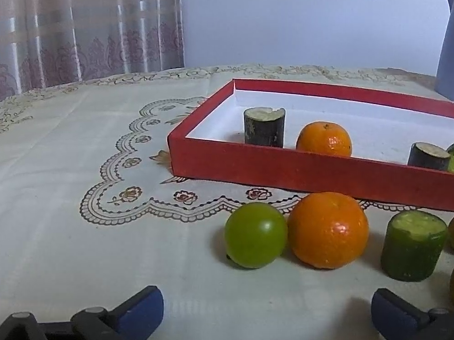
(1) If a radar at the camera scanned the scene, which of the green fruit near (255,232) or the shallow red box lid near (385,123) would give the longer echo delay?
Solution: the shallow red box lid
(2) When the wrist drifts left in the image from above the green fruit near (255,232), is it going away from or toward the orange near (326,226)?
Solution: away from
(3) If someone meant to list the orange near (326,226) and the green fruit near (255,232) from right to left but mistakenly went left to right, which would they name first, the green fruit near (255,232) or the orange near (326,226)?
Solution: the green fruit
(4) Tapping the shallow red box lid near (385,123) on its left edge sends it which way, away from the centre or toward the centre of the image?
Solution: away from the centre
